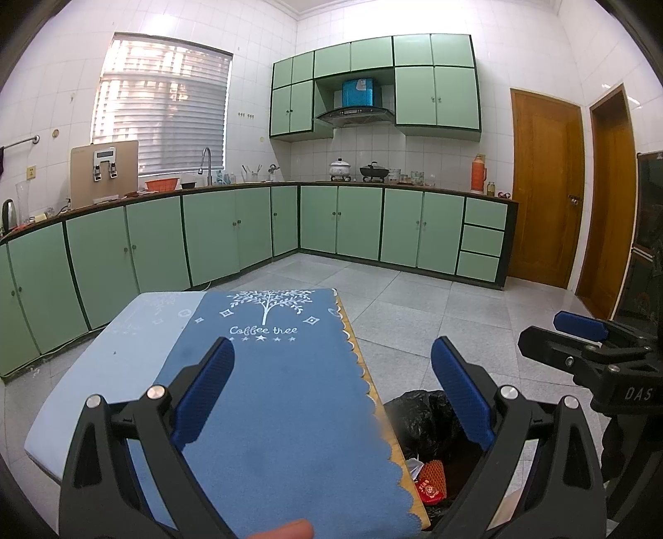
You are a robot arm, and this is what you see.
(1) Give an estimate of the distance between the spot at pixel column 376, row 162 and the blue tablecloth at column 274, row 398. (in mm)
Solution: Roughly 2502 millimetres.
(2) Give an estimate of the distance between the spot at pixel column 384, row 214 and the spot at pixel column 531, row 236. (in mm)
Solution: Roughly 1621 millimetres.
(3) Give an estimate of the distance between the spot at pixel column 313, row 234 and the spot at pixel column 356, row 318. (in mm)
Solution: Roughly 1431 millimetres.
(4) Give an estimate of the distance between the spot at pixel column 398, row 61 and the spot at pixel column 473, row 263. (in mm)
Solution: Roughly 2052 millimetres.
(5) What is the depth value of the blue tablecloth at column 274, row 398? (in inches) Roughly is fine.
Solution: Roughly 12 inches.
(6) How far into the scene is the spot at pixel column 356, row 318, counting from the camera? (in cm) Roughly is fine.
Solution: Roughly 152 centimetres.
